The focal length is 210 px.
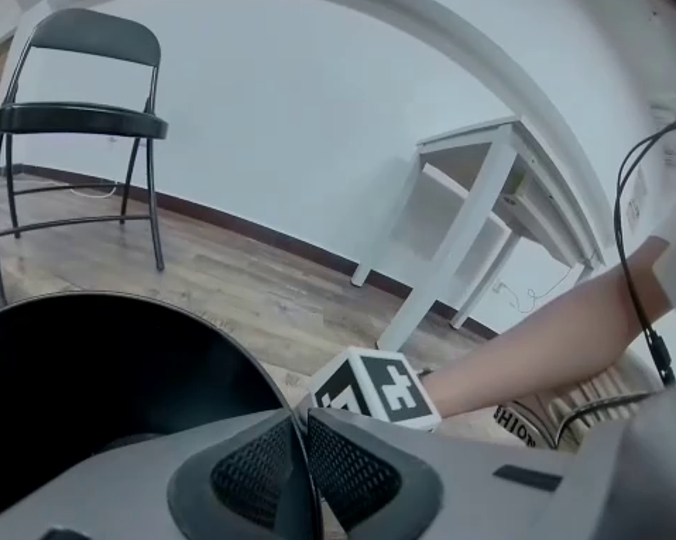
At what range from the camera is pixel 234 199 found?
3.436 feet

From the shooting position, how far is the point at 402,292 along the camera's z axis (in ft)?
4.232

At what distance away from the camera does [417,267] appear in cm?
126.1

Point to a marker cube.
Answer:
[374,388]

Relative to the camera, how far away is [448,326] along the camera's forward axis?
48.75 inches

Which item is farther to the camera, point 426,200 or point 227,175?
point 426,200

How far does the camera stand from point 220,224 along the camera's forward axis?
1.062m

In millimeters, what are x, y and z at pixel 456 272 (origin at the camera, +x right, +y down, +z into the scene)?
(738, 1, 1289)

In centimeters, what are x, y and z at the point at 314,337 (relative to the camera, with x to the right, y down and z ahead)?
(-6.5, 19.0, 57.7)

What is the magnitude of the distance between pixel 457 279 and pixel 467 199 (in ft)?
2.936

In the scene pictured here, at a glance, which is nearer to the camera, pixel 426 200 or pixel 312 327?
pixel 312 327

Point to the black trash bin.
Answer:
(61, 409)

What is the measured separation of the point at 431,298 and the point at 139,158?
5.208ft

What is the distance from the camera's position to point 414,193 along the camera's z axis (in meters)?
1.127

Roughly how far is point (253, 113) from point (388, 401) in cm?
124.7

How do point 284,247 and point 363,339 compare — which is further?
point 284,247

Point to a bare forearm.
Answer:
[555, 334]

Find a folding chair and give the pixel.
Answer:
(76,99)

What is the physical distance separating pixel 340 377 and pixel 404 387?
4.7 centimetres

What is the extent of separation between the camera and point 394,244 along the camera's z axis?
120.7 centimetres

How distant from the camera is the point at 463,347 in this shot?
1.063 m
